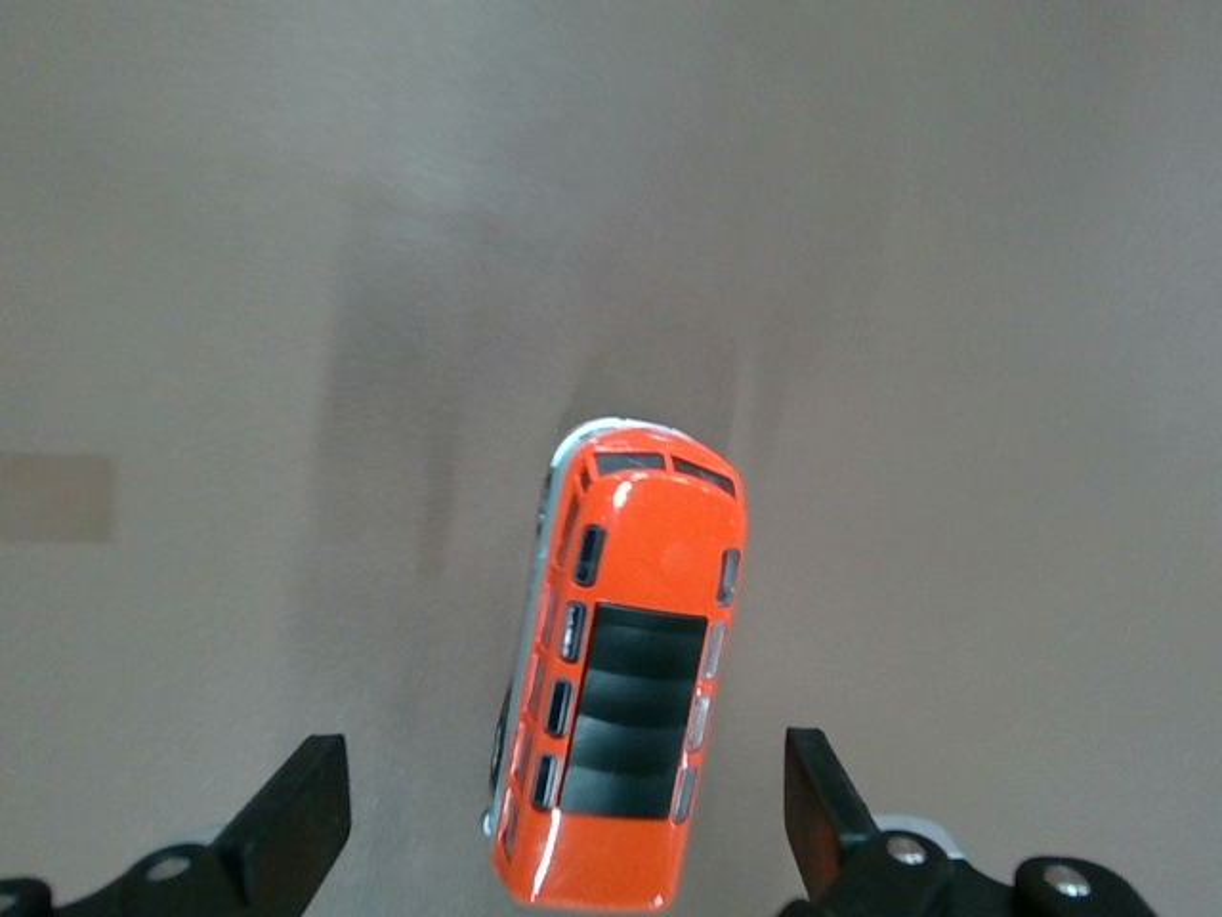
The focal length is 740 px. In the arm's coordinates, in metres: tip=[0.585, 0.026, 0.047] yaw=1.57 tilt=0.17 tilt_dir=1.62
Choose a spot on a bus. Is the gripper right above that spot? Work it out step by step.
Bus: at (623, 679)
Going straight down, the gripper lands at: (568, 737)
Error right in the picture ≈ 0.013 m
Error up in the picture ≈ 0.013 m
Picture right, in the arm's axes = (cos(yaw), sin(yaw)) = (cos(1.57), sin(1.57)) = (0.001, 1.000)
Picture up, in the arm's axes = (-sin(yaw), cos(yaw)) = (-1.000, 0.001)
Move = error right * picture right + error up * picture up = 0.013 * (0.001, 1.000) + 0.013 * (-1.000, 0.001) = (-0.013, 0.013) m
Target = tip + move = (0.585, 0.026) + (-0.013, 0.013) = (0.572, 0.039) m
Length of the move = sqrt((-0.013)^2 + 0.013^2) = 0.018 m
Lined up (within 0.02 m)? 0.018 < 0.02, so yes
